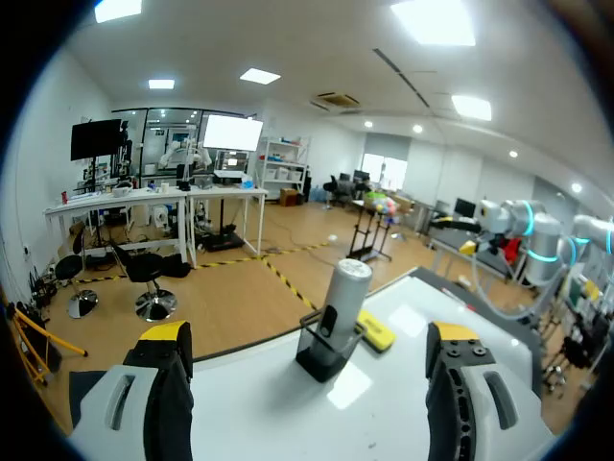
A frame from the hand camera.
Tell me the distance between the camera and the spot at pixel (348, 89).
=> 287 cm.
Depth to the spot at pixel (282, 283), please.
=> 183 cm.
whats closer to the camera the spot at pixel (304, 259) or the spot at pixel (406, 243)
=> The spot at pixel (304, 259).
Check the photo: how much farther is the spot at pixel (394, 160) than the spot at pixel (282, 302)?
=> 302 cm.
